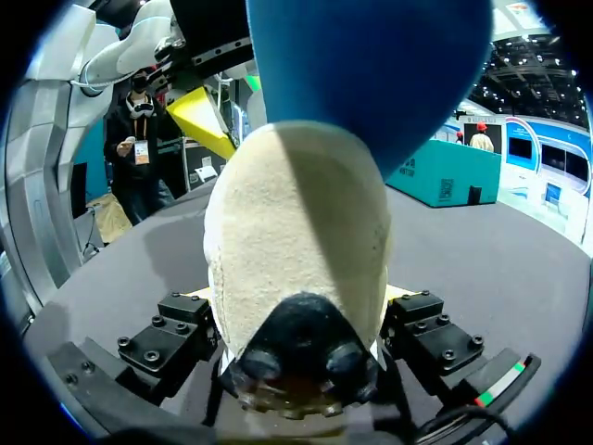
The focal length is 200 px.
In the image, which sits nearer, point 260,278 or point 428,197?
point 260,278

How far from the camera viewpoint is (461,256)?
0.176m

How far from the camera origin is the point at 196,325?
0.061 meters

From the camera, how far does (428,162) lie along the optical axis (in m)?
0.340

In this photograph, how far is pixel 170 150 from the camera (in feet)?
4.995

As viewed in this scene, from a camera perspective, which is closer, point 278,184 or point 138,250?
point 278,184

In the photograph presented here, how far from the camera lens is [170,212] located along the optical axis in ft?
1.218

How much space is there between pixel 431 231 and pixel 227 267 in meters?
0.292

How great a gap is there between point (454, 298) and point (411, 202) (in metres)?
0.298

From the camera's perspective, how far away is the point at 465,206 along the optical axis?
34.2 centimetres

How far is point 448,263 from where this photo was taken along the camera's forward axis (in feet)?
0.556

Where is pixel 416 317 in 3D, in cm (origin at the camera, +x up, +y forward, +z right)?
(-4.3, 6.3, 4.8)

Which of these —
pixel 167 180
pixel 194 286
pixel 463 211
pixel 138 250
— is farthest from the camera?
pixel 167 180

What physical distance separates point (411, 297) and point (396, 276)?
102 millimetres

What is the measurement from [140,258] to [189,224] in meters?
0.119

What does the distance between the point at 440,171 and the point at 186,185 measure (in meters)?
2.065

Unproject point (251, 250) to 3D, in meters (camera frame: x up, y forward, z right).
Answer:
(-0.011, 0.054, -0.014)

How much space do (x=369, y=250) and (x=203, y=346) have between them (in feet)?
0.256

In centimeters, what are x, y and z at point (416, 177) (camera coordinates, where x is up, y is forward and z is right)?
(8.2, 39.2, 26.7)

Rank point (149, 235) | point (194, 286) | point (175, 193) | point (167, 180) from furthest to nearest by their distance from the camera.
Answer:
point (175, 193) → point (167, 180) → point (149, 235) → point (194, 286)

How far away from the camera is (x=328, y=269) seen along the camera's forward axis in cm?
5.3

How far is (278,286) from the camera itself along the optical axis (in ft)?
0.169

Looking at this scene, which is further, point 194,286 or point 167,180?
point 167,180
